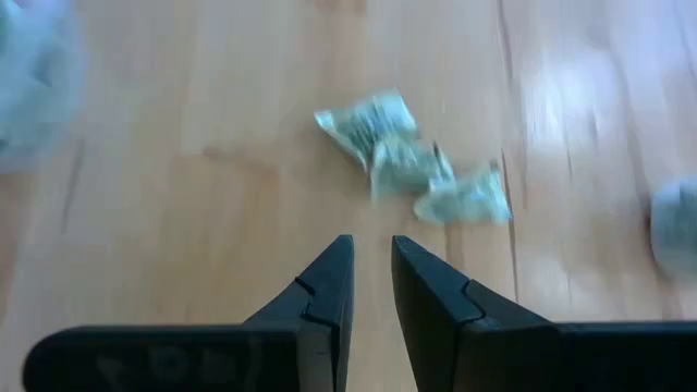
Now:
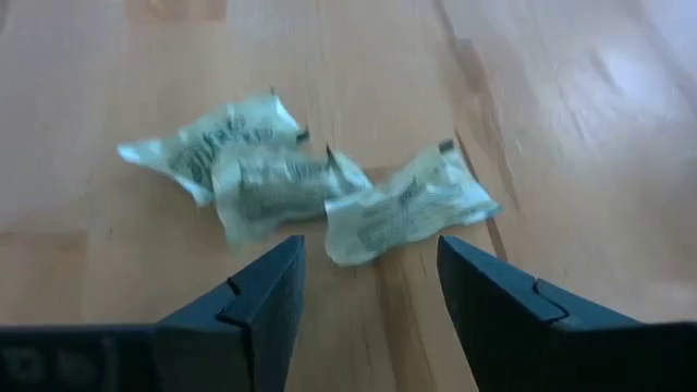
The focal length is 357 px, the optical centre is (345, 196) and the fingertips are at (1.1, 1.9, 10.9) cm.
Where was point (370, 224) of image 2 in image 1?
[442, 204]
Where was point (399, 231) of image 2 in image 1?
[457, 212]
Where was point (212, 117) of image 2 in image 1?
[365, 105]
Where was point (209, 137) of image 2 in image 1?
[366, 120]
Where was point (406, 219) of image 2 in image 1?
[462, 206]
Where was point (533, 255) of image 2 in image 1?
[531, 242]
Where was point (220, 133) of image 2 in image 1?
[372, 118]
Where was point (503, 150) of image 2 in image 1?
[526, 169]
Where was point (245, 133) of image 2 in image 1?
[387, 123]
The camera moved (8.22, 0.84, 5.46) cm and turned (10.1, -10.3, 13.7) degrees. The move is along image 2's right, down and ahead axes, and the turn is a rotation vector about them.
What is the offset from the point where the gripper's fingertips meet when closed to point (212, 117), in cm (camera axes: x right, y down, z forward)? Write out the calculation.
Match in image 1: (365, 105)
Lens distortion: small
Without the rotation = (365, 105) rotated by (-10.1, 10.3, -13.7) degrees = (414, 158)
Shift in x = 414 − 212 = 202 px
Pixels from centre = 414 − 345 = 69 px
Depth = (focal length × move right − pixels from centre × move ahead) ÷ shift = (357 × 8.22 − 69 × 5.46) ÷ 202 = (2934.54 − 376.74) ÷ 202 = 2557.8 ÷ 202 = 12.7 cm
Right of the camera = (x − centre x) × depth ÷ focal length = (212 − 345) × 12.7 ÷ 357 = -4.7 cm
Down from the camera = (y − centre y) × depth ÷ focal length = (117 − 196) × 12.7 ÷ 357 = -2.8 cm
Offset = (right, down, depth) − fingertips = (-4.7, -2.8, 12.7) − (1.1, 1.9, 10.9) = (-5.8, -4.7, 1.8) cm
Is that point where the fingertips would close? no
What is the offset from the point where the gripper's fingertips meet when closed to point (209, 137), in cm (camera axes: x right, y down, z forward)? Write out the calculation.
Match in image 1: (366, 120)
Lens distortion: small
Without the rotation = (366, 120) rotated by (-10.1, 10.3, -13.7) degrees = (419, 172)
Shift in x = 419 − 209 = 210 px
Pixels from centre = 419 − 345 = 74 px
Depth = (focal length × move right − pixels from centre × move ahead) ÷ shift = (357 × 8.22 − 74 × 5.46) ÷ 210 = (2934.54 − 404.04) ÷ 210 = 2530.5 ÷ 210 = 12.1 cm
Right of the camera = (x − centre x) × depth ÷ focal length = (209 − 345) × 12.1 ÷ 357 = -4.6 cm
Down from the camera = (y − centre y) × depth ÷ focal length = (137 − 196) × 12.1 ÷ 357 = -2.0 cm
Offset = (right, down, depth) − fingertips = (-4.6, -2.0, 12.1) − (1.1, 1.9, 10.9) = (-5.7, -3.9, 1.2) cm
Is that point where the fingertips would close? no
